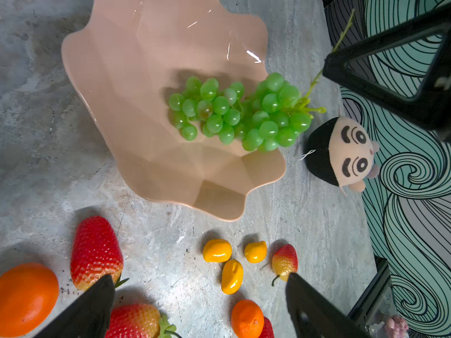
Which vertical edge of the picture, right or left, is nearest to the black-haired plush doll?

right

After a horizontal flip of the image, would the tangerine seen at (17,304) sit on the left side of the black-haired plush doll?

no

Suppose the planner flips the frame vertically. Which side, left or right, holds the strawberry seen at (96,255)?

left

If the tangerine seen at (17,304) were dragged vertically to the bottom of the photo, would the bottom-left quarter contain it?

yes

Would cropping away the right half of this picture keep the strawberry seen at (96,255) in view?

yes

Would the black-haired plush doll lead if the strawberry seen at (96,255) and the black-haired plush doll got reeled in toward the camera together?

no

